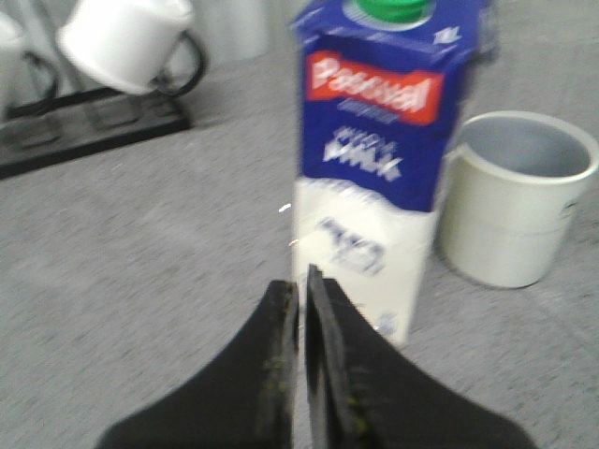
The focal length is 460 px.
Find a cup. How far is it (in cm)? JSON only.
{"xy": [517, 209], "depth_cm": 26.9}
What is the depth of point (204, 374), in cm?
7.2
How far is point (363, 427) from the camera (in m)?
0.060
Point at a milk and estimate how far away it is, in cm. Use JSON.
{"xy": [379, 159], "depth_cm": 20.6}
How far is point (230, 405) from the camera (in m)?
0.063
